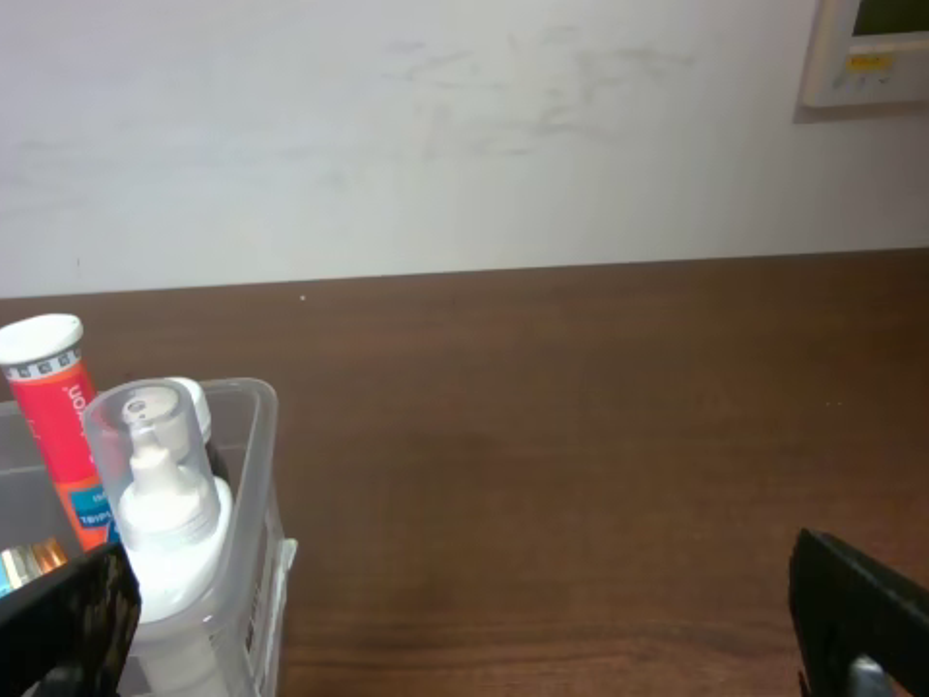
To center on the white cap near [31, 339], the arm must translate left.
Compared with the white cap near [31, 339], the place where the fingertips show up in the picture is lower.
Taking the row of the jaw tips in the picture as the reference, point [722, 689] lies below it.
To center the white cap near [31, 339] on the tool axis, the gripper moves 6.1 in to the left and 1.0 in down.
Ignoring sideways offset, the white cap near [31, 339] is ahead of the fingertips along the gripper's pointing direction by 5.7 in.
